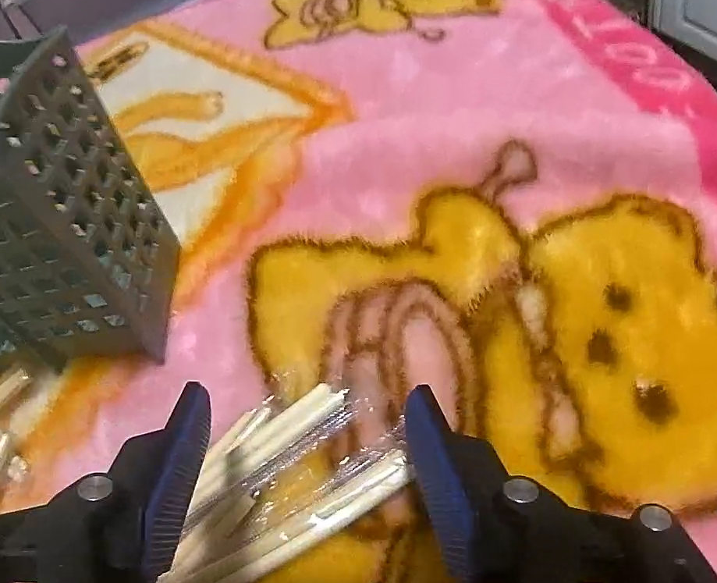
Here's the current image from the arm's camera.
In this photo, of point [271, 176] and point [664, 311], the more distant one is point [271, 176].
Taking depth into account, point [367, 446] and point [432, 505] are 56 millimeters apart.
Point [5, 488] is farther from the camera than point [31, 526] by 91 millimeters.
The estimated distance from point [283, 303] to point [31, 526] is 137 millimeters.
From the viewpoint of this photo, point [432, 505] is 98 millimeters away.
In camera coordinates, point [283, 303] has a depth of 193 millimeters.
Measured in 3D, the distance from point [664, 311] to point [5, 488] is 284 millimeters.
